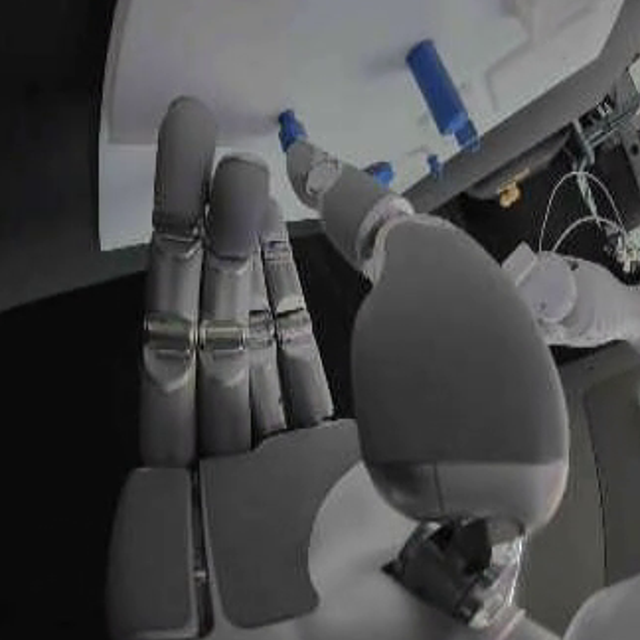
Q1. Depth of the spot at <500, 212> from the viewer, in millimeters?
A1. 2521 millimeters

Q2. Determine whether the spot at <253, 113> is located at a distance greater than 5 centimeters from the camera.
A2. yes

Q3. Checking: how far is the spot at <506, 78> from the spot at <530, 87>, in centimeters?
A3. 7.5 centimeters

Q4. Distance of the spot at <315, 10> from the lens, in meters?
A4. 0.071 meters

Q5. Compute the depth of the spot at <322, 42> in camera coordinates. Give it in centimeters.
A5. 8.7 centimeters

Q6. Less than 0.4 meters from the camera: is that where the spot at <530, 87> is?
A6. yes

